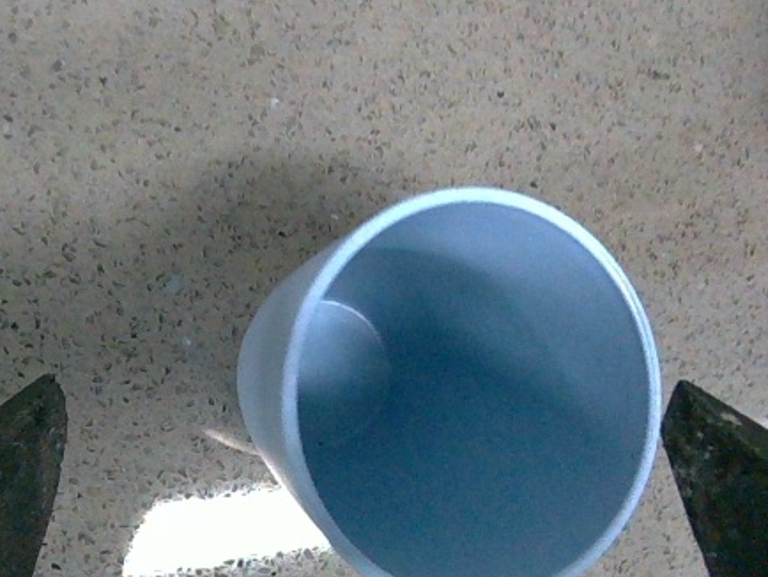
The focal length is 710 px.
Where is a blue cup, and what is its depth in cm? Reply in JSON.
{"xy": [450, 379], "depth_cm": 19.9}
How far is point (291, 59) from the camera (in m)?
0.241
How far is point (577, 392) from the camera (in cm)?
14.6
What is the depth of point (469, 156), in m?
0.256
